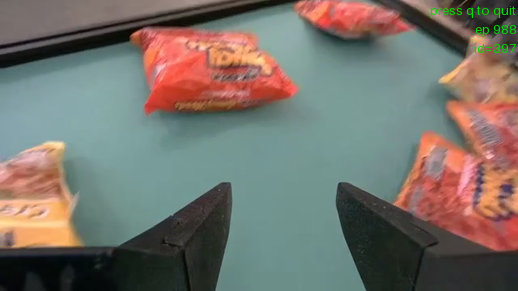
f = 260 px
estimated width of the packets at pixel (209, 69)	13.7cm
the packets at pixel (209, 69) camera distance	24.6cm
